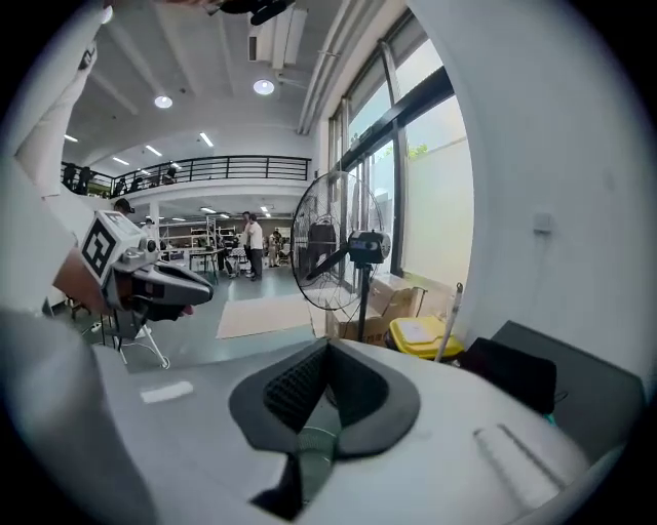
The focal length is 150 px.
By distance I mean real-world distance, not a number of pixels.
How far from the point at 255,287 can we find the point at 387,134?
3464 mm

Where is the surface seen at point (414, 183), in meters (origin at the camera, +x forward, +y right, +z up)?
(1.390, 0.904, 0.862)

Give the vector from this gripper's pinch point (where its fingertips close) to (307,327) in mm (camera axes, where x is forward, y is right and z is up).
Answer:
(1675, -237, -697)

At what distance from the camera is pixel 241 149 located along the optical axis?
3817 mm

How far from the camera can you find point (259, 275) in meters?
3.715

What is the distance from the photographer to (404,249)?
63.28 inches

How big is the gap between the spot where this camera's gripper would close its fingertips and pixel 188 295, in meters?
0.181

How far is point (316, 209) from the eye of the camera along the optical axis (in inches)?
25.29

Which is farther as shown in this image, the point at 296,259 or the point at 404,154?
the point at 404,154

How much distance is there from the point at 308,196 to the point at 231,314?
2054mm

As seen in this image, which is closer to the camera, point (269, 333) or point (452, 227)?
point (452, 227)

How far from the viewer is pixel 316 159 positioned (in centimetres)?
378.2

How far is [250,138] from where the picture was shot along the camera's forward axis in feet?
12.470

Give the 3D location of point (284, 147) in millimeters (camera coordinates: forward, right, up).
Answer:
(4170, -1370, 3788)

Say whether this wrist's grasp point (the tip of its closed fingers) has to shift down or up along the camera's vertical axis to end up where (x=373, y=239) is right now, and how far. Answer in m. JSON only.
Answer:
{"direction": "up", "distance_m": 0.170}

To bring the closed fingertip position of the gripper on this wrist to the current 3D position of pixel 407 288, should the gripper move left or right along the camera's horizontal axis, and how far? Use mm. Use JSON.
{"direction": "right", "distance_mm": 649}

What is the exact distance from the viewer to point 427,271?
1313 mm

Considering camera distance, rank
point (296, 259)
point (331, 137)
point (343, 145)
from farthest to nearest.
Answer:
point (331, 137), point (343, 145), point (296, 259)

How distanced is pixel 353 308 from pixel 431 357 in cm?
74.4

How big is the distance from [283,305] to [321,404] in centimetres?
165.6

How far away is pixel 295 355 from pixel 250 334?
71.80 inches

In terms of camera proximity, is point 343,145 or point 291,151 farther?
point 291,151

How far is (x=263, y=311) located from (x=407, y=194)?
7.783 ft

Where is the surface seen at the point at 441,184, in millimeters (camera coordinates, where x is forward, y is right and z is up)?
(1083, 995, 710)

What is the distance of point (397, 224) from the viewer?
1621mm

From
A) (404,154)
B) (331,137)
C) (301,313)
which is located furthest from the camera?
(331,137)

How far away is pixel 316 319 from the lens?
194.9 cm
